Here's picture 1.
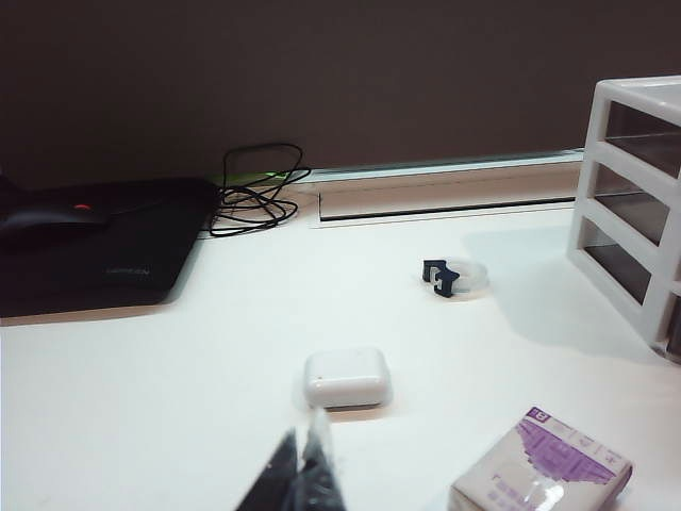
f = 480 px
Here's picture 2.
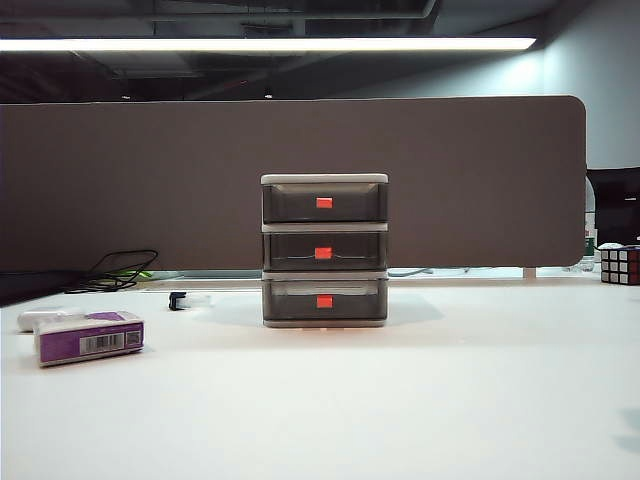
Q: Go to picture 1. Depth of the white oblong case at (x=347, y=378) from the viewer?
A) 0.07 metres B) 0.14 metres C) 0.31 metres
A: C)
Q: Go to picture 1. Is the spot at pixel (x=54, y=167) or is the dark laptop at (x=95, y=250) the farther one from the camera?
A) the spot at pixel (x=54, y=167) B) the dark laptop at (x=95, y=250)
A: A)
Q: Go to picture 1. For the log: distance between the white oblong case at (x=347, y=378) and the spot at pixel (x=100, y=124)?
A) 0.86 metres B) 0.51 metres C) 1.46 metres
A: B)
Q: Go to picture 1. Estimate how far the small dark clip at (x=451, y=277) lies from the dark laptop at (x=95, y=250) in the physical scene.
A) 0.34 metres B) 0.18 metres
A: A)
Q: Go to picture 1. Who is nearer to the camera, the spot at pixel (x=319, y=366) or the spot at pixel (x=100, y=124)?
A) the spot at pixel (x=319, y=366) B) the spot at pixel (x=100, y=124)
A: A)
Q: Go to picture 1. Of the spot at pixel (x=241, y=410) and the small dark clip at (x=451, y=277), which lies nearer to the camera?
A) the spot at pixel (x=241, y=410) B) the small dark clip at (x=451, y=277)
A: A)
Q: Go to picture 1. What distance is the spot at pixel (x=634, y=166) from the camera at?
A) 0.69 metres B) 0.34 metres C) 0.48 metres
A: B)
